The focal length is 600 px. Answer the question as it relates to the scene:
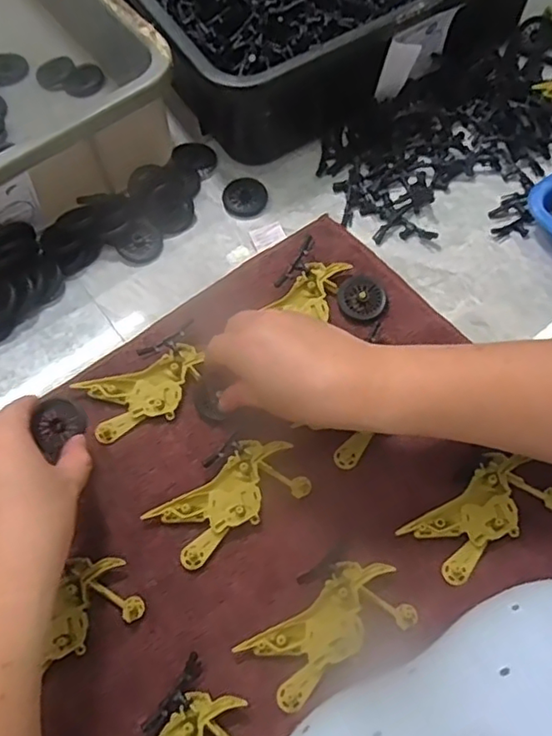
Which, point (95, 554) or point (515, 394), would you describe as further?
point (95, 554)

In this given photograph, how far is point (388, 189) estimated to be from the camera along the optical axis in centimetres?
52.3

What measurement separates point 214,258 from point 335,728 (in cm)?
35.2

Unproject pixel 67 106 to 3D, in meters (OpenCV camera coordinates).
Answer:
(-0.199, -0.249, 0.582)

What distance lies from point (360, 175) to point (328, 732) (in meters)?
0.426

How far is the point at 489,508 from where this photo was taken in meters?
0.389

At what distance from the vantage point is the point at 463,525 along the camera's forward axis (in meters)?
0.385

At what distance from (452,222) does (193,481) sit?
304 millimetres

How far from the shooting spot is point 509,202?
51.5 centimetres

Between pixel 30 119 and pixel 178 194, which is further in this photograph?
pixel 30 119

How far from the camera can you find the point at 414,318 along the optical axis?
463 millimetres

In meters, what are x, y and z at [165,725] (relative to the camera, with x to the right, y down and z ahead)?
(-0.065, 0.209, 0.345)

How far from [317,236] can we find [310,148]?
10.1 centimetres

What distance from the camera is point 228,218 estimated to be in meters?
0.519

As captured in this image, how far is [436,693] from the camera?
0.273 m

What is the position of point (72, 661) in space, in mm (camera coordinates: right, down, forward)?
(-126, 181, 367)

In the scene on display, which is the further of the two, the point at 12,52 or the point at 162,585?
the point at 12,52

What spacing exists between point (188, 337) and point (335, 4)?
0.352m

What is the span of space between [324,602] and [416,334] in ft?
0.672

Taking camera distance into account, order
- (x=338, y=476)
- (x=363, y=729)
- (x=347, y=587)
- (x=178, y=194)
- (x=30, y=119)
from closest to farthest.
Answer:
(x=363, y=729) → (x=347, y=587) → (x=338, y=476) → (x=178, y=194) → (x=30, y=119)

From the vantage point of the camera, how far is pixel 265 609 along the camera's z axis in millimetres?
379

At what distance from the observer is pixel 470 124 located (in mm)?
546

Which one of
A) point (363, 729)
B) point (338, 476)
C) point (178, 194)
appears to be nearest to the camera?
point (363, 729)
